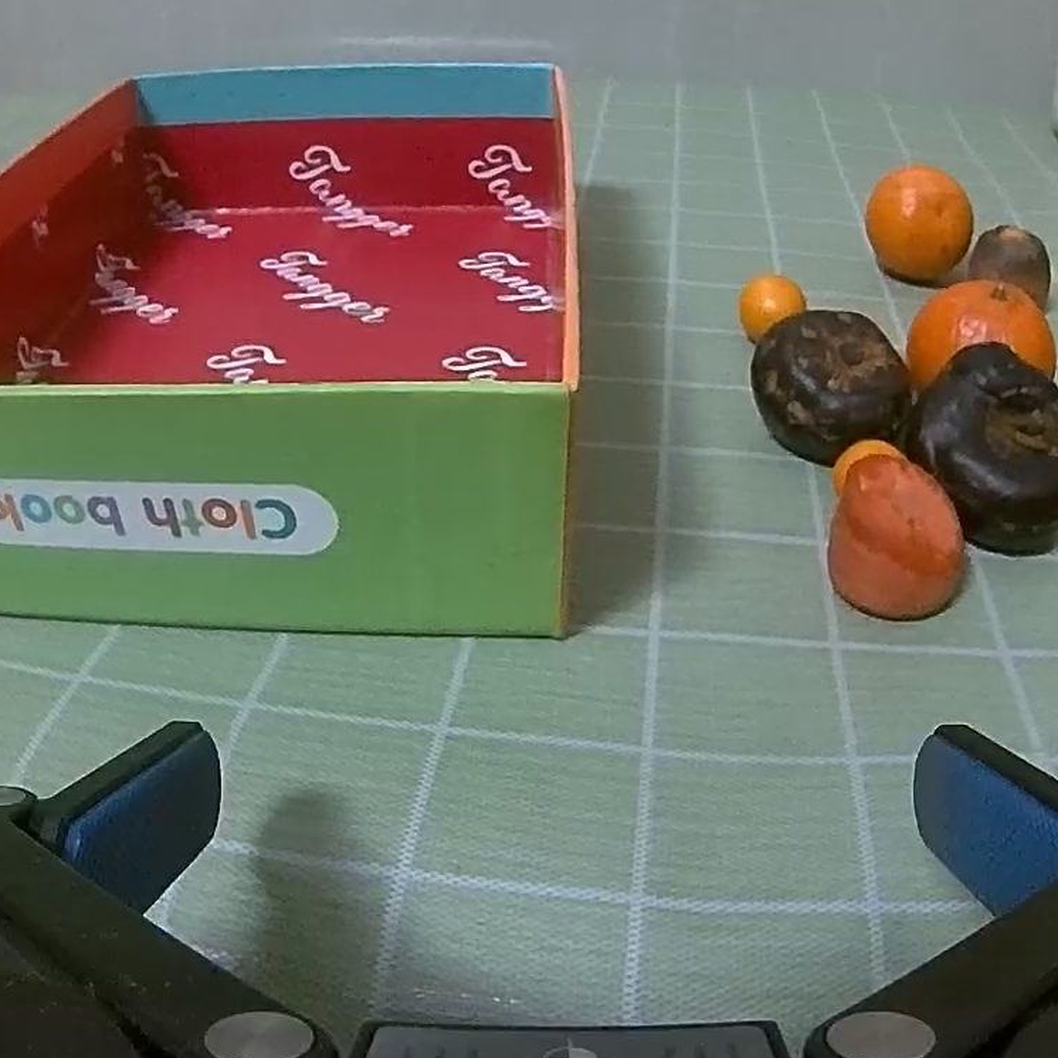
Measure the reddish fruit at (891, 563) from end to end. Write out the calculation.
Real size ≈ 3.3 cm
Opposite edges: (878, 617), (916, 467)
Size in the image = √((916 - 878)² + (617 - 467)²) = 155 px
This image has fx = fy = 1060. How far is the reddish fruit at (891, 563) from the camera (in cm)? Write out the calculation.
Depth = focal length × real size / size in the image = 1060 × 3.3 / 155 = 22.6 cm
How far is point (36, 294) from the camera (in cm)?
30.3
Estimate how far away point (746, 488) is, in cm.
25.9
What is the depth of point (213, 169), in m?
0.389
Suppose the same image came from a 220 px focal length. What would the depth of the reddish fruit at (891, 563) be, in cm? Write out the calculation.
Depth = focal length × real size / size in the image = 220 × 3.3 / 155 = 4.7 cm
